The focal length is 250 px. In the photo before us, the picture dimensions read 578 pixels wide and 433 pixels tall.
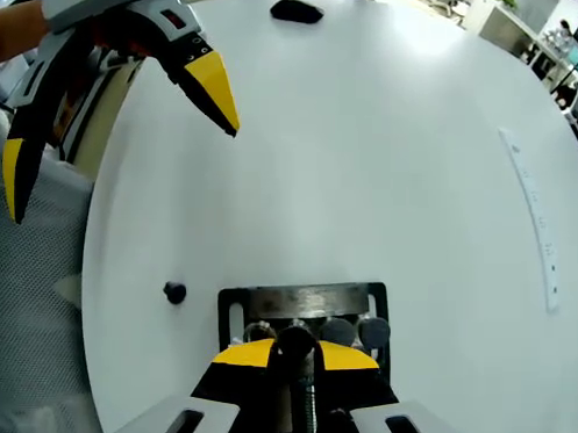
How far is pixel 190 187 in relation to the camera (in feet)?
0.72

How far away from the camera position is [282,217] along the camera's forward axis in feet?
0.70

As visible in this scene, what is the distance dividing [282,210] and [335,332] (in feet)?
0.39

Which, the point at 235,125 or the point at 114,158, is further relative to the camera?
the point at 114,158

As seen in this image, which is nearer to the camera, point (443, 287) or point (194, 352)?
point (194, 352)

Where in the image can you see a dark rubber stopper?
(295, 340)

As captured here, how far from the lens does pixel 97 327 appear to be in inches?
6.67

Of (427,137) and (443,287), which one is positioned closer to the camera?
(443,287)

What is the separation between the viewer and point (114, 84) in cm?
123.7

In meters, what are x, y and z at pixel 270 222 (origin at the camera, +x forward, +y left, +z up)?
(0.211, 0.016, -0.005)

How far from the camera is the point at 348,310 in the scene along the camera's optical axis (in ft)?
0.47

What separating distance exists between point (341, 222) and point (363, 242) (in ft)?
0.09

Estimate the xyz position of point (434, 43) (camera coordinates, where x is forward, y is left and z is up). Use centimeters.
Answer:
(35.8, -30.3, 37.1)

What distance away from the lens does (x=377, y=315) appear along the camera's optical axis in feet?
0.60

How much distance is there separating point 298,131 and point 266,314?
181 mm

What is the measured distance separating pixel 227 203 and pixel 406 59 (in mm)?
366

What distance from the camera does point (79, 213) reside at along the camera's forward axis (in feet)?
0.68

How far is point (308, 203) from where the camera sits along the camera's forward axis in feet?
0.71
